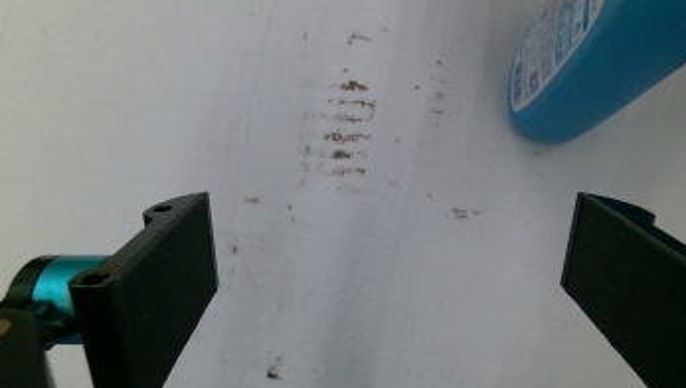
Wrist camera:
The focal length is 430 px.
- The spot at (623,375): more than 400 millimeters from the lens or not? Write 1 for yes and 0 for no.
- 0
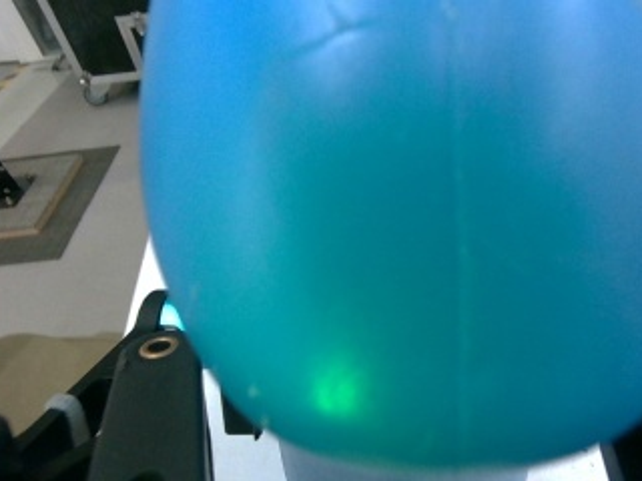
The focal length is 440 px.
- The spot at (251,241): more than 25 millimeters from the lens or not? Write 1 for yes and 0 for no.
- 1
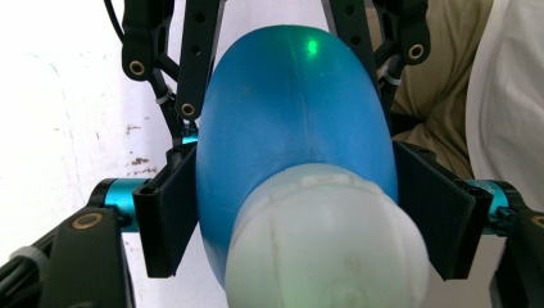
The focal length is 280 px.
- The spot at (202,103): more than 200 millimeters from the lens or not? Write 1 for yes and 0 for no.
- 0
